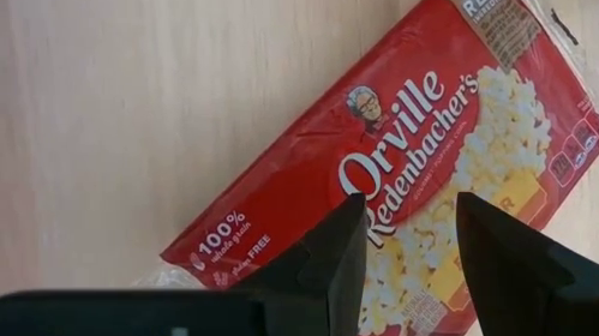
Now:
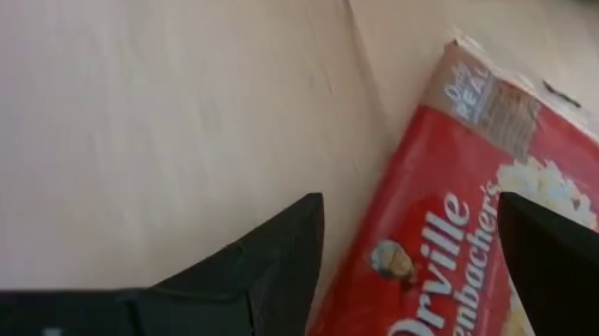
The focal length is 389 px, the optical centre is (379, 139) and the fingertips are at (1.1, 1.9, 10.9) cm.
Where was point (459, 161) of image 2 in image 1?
[450, 48]
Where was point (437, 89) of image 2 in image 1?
out of view
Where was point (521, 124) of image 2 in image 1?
[517, 38]
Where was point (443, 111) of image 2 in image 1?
out of view
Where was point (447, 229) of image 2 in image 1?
[419, 99]
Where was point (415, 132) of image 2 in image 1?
[422, 10]
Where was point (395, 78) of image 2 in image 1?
out of view
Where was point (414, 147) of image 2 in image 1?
[416, 21]
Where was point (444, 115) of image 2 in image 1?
[451, 4]
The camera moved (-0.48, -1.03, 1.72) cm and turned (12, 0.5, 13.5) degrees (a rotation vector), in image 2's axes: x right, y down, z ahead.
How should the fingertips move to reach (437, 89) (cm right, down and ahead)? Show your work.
Same point in image 1: out of view, so can't triangulate
Depth ≈ 13.0 cm
Right of the camera = (x - centre x) × depth / focal length = (437 - 379) × 13.0 / 389 = 1.9 cm
Down from the camera = (y - centre y) × depth / focal length = (89 - 139) × 13.0 / 389 = -1.7 cm
From the fingertips = (right, down, depth) - fingertips = (1.9, -1.7, 13.0) - (1.1, 1.9, 10.9) = (0.8, -3.6, 2.1) cm
Between the fingers? no
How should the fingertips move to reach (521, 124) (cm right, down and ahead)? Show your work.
Same point in image 1: (517, 38)
Lens distortion: small
With the camera's turn undone = (517, 38) rotated by (-12, -0.5, -13.5) degrees = (491, 94)
Shift in x = 491 - 521 = -30 px
Pixels from centre = 491 - 379 = 112 px
Depth = (focal length × move right - pixels from centre × move ahead) / shift = (389 × (-0.48) - 112 × 1.72) / (-30) = (-186.72 - 192.64) / (-30) = -379.36 / (-30) = 12.6 cm
Right of the camera = (x - centre x) × depth / focal length = (521 - 379) × 12.6 / 389 = 4.6 cm
Down from the camera = (y - centre y) × depth / focal length = (124 - 139) × 12.6 / 389 = -0.5 cm
From the fingertips = (right, down, depth) - fingertips = (4.6, -0.5, 12.6) - (1.1, 1.9, 10.9) = (3.5, -2.4, 1.7) cm
Between the fingers? no
